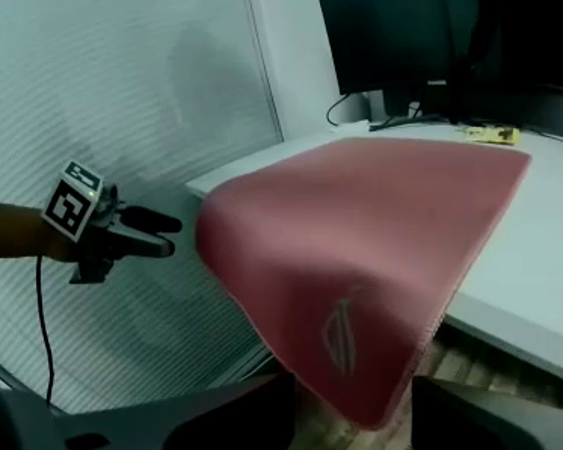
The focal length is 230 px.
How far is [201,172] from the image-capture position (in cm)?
69.3

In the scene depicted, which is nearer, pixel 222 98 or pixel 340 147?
pixel 340 147

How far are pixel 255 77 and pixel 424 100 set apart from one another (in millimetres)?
510

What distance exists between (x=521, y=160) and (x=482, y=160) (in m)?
0.061

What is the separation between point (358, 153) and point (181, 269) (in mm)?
625

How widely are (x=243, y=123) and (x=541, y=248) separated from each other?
0.772 meters

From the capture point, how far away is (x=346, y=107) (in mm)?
920

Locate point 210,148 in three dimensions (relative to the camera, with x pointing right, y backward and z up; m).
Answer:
(-0.210, -0.694, 0.222)

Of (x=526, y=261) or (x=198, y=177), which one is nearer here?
(x=526, y=261)

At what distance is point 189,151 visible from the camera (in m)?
0.664

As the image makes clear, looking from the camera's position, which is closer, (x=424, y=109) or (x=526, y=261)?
(x=526, y=261)

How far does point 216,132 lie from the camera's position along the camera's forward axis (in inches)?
27.25

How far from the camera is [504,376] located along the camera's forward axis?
1.478 ft

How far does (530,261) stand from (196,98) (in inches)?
30.56

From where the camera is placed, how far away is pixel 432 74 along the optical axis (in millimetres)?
408

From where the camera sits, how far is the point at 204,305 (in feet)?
2.585

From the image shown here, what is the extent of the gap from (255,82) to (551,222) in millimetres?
810

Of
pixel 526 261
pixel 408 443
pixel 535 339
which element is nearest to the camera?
pixel 535 339

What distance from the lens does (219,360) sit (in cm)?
84.2

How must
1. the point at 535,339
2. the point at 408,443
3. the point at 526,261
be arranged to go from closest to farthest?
the point at 535,339 → the point at 526,261 → the point at 408,443

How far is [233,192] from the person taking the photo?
35.6 centimetres

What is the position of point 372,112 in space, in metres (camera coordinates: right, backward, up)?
(0.356, -0.905, 0.497)

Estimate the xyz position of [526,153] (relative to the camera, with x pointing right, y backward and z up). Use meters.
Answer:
(0.350, -0.218, 0.135)
